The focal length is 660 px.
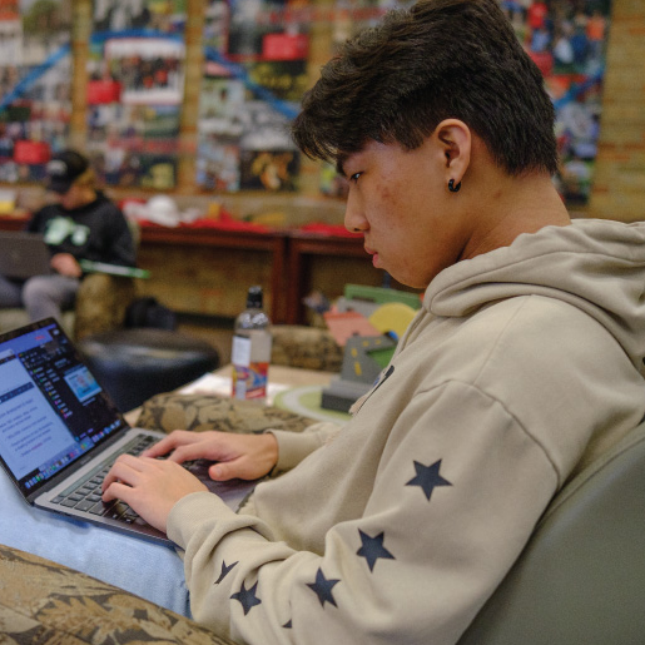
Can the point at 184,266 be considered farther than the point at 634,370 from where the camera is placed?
Yes

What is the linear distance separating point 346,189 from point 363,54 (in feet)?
13.7

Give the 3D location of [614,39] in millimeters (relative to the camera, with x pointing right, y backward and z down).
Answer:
(1937, -4396, -1878)

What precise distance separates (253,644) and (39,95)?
604cm

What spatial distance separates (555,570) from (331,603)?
8.0 inches

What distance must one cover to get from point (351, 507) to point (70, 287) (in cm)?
302

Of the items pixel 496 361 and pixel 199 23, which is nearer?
pixel 496 361

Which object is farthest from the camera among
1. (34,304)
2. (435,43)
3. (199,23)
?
(199,23)

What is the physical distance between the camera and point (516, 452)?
56 cm

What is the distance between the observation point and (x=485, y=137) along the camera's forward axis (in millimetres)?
702

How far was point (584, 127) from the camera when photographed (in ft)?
14.7

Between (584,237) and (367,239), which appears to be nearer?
(584,237)

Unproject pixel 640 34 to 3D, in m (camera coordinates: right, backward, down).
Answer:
(2.09, -4.35, -1.89)

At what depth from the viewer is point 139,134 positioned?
17.8ft

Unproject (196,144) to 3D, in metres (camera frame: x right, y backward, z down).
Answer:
(-1.03, -5.33, -1.44)

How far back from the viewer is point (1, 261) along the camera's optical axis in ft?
11.2

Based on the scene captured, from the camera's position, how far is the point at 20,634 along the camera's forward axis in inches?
24.2

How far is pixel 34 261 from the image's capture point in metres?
3.36

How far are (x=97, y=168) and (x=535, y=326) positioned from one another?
557 cm

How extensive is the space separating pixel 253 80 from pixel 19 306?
2648 millimetres

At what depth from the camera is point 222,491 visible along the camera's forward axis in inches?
41.0

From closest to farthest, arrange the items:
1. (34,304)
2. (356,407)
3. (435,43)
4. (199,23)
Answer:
1. (435,43)
2. (356,407)
3. (34,304)
4. (199,23)

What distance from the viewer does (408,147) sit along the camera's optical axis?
0.71m
